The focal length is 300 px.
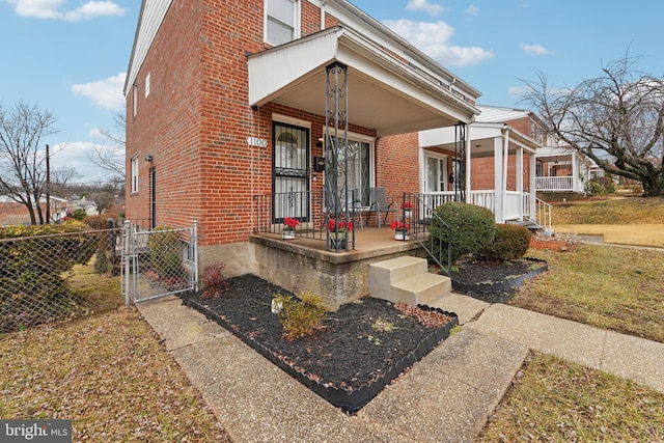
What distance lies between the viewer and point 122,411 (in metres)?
2.22

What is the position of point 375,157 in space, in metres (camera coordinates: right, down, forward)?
(1.19, -1.78, 8.28)

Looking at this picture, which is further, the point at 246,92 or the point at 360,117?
the point at 360,117

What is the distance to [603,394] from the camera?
89.5 inches

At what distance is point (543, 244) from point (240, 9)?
8868 millimetres

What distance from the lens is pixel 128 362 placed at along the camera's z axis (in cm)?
292

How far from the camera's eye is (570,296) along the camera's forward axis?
4.39 m

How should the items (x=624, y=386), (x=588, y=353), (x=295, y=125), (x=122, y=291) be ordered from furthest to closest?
(x=295, y=125) > (x=122, y=291) > (x=588, y=353) > (x=624, y=386)

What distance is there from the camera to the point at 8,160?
15961mm

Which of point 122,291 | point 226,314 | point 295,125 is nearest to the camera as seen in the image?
point 226,314

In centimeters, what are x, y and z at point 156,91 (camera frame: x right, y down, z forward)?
(-465, -343, 792)

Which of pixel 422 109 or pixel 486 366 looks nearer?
pixel 486 366

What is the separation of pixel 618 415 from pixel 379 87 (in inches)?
190

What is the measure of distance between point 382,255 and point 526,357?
210 centimetres

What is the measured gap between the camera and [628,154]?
50.2 feet

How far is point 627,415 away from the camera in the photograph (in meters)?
2.07

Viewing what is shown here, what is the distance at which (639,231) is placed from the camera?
9.98 m

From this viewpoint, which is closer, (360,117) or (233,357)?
(233,357)

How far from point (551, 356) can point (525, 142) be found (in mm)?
8836

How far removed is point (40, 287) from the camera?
3980 mm

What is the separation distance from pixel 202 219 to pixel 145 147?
602 centimetres

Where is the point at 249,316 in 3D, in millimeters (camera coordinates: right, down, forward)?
(-1047, 1212, 3807)

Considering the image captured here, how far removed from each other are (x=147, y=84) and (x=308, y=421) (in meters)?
10.3
